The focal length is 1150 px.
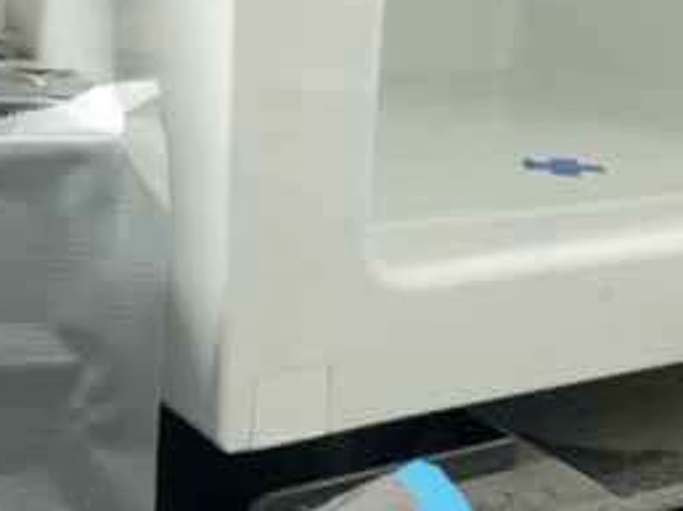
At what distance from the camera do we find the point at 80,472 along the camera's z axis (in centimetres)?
20.8

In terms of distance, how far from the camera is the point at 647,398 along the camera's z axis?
332mm

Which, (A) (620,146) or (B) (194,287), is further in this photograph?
(A) (620,146)

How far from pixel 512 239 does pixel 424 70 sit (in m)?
0.319

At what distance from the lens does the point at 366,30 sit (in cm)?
22.3

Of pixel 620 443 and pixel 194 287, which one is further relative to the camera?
pixel 620 443

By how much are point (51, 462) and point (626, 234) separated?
14.9 cm

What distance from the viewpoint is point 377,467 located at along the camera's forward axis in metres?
0.258

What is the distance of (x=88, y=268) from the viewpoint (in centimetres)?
19.8

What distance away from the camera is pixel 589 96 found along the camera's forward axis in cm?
53.5

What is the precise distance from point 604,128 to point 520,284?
22.9 cm

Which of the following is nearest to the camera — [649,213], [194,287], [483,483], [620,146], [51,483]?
[51,483]

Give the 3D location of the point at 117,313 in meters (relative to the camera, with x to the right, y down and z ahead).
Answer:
(-0.040, 0.010, 0.201)

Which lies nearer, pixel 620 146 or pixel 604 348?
pixel 604 348

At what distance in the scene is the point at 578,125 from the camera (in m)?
0.477

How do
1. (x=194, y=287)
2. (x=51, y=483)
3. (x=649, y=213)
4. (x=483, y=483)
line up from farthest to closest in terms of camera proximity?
(x=649, y=213) > (x=483, y=483) > (x=194, y=287) > (x=51, y=483)

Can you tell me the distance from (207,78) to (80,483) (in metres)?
0.080

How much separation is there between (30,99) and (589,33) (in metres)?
0.379

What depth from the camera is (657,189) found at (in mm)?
374

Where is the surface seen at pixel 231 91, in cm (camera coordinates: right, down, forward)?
(-2.0, -3.0, 21.4)

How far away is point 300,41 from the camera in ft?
0.714

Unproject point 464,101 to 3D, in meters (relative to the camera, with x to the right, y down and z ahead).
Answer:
(0.054, -0.067, 0.518)

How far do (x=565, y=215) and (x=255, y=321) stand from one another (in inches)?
3.85
